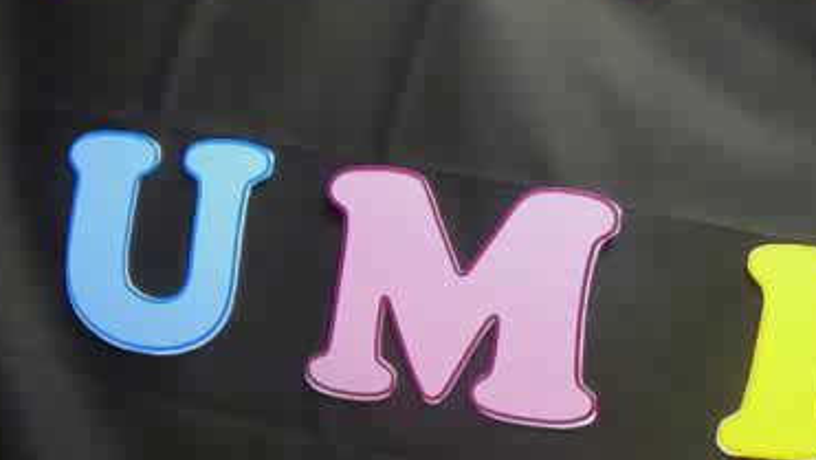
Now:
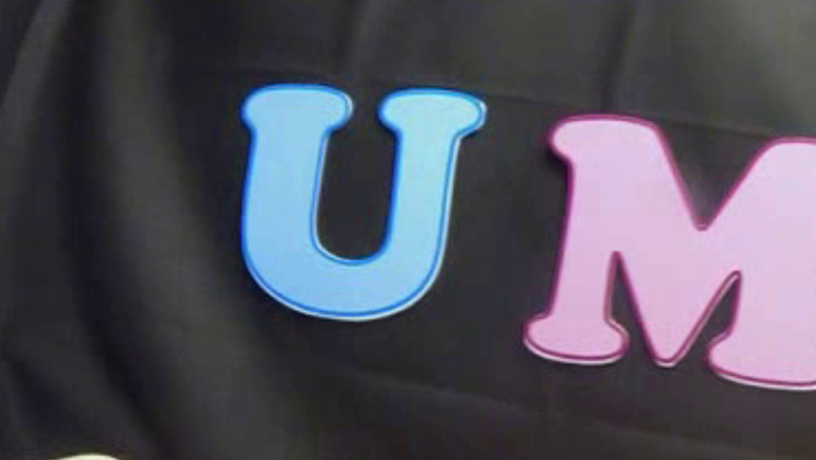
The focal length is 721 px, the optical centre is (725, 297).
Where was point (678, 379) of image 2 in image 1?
[444, 416]
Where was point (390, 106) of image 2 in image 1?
[192, 155]
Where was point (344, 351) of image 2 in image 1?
[155, 381]
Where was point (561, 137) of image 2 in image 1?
[338, 187]
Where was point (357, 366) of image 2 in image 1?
[166, 395]
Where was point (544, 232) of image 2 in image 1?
[322, 275]
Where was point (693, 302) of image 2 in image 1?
[456, 343]
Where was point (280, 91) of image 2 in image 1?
[102, 136]
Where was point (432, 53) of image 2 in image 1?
[234, 103]
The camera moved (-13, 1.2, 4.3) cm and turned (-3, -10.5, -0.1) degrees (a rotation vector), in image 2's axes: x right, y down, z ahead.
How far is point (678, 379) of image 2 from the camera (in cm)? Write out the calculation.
In image 1: (444, 416)
Lens distortion: too large to triangulate
Depth ≈ 80.9 cm
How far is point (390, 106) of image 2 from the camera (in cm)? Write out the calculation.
In image 1: (192, 155)
Lens distortion: too large to triangulate
Depth ≈ 77.7 cm
